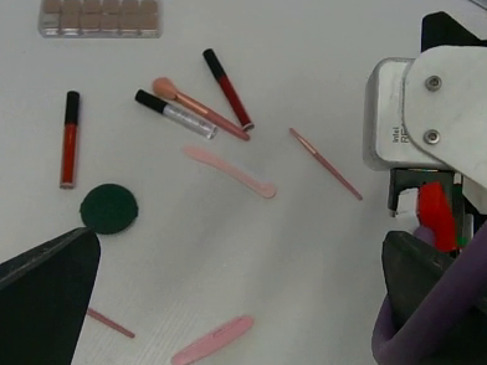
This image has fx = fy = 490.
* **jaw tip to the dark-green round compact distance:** 33 cm
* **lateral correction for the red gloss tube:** left
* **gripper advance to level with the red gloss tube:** 25 cm
